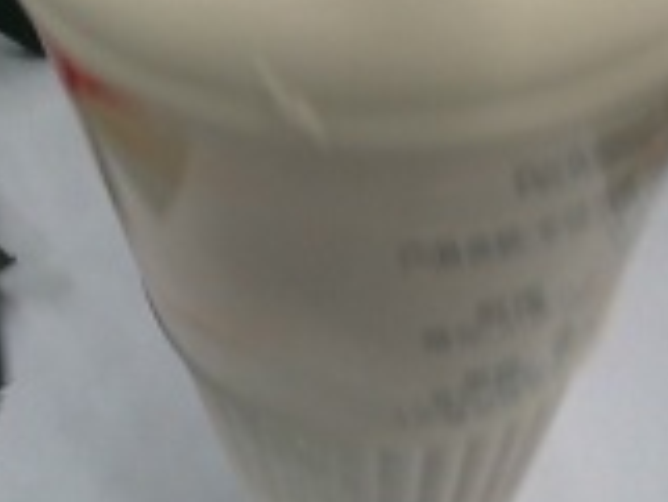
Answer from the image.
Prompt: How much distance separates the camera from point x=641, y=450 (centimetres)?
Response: 20.7 centimeters.

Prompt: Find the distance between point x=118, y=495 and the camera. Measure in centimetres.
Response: 20.7 centimeters.

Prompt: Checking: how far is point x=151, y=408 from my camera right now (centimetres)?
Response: 21.7 centimeters.

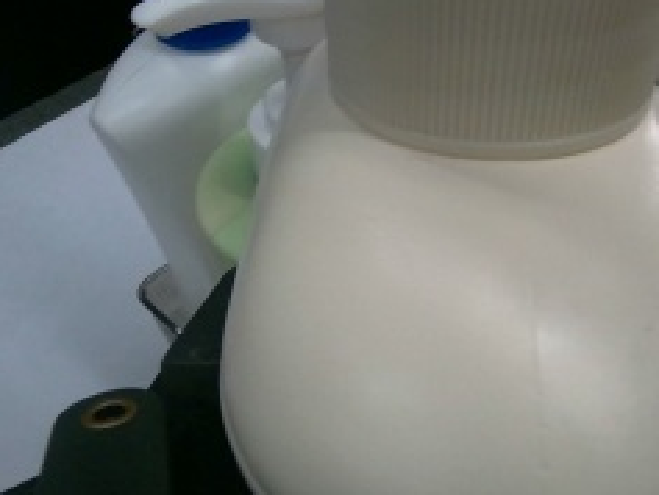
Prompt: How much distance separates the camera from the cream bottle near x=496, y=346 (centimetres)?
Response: 5.8 centimeters.

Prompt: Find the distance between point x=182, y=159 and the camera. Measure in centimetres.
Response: 23.2 centimeters.

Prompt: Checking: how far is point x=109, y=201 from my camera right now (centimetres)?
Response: 47.3 centimeters.

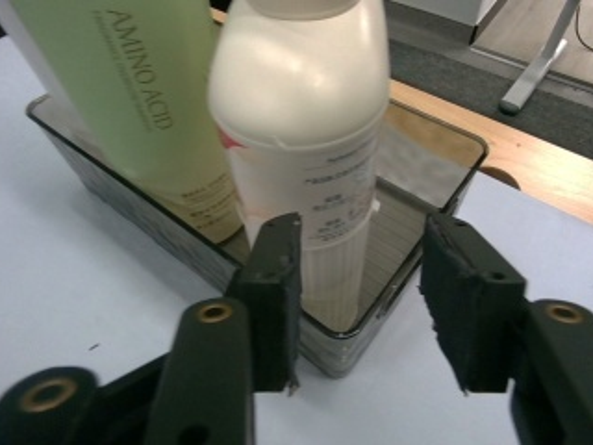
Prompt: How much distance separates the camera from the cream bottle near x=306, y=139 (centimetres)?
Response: 10.8 centimeters.

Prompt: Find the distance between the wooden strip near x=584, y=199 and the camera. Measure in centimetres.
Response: 31.9 centimeters.

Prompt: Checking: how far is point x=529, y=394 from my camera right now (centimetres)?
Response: 6.5 centimeters.

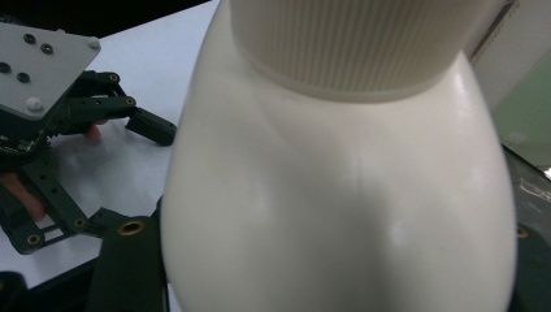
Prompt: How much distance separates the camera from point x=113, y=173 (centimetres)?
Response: 24.1 centimeters.

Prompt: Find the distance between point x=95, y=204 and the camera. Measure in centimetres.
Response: 22.6 centimeters.

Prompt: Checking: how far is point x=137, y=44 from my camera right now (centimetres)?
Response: 33.6 centimeters.

